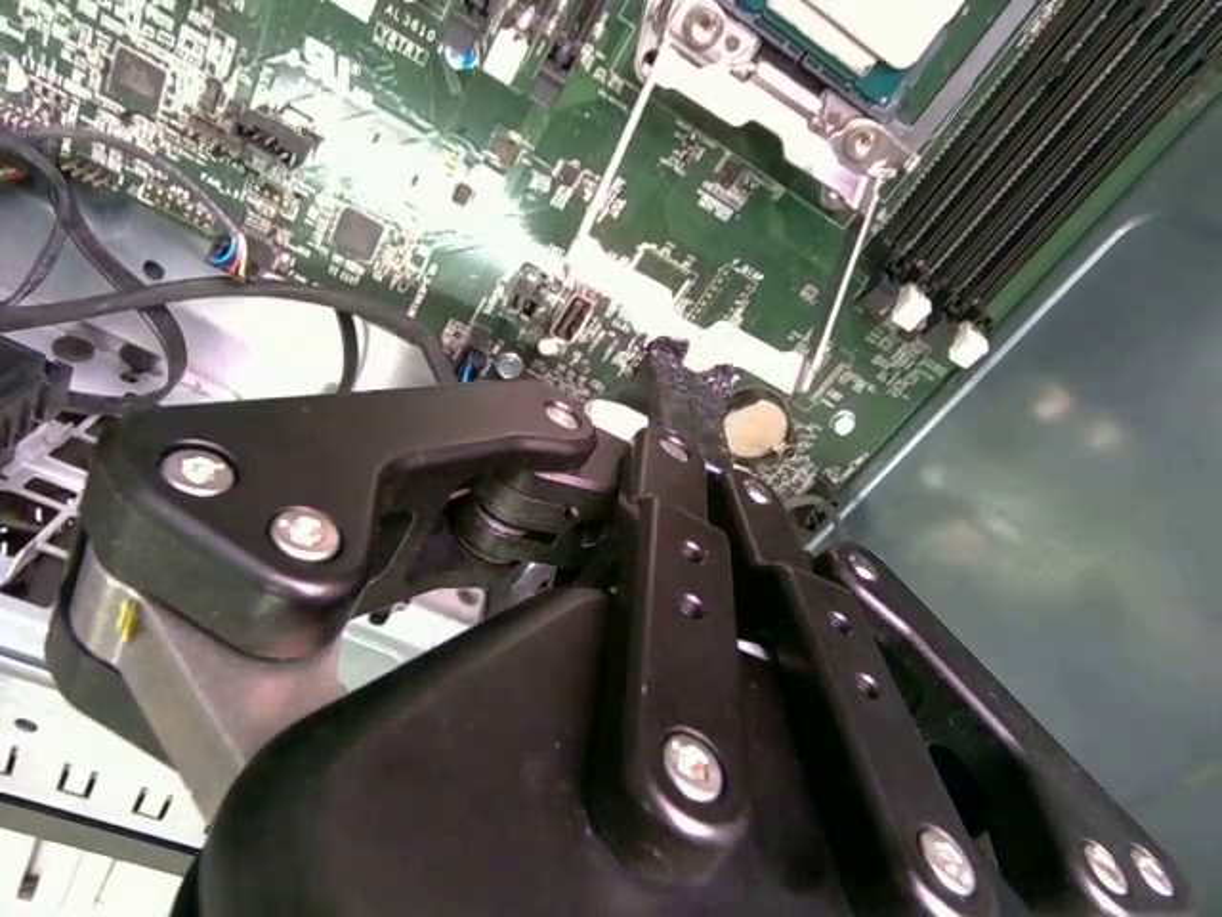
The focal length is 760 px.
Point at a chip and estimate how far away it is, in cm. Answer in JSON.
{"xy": [134, 81], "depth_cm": 17.7}
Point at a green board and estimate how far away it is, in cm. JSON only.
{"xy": [472, 172], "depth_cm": 18.9}
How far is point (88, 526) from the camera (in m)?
0.07
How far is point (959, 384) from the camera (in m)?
0.21
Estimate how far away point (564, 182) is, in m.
0.19
